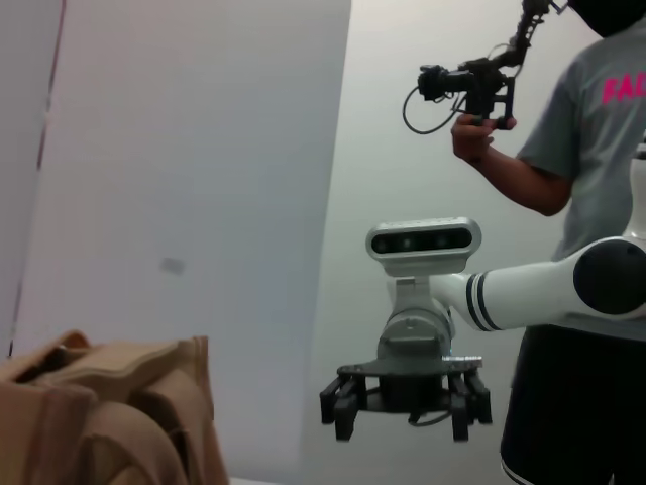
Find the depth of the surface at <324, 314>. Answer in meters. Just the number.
2.033
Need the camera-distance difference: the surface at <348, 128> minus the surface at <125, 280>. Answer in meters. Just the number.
1.216
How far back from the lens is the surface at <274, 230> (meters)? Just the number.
0.880
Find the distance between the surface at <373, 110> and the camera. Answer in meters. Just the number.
2.104
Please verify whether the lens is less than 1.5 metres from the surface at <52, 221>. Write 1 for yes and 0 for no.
1
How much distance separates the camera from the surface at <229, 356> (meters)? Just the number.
0.868
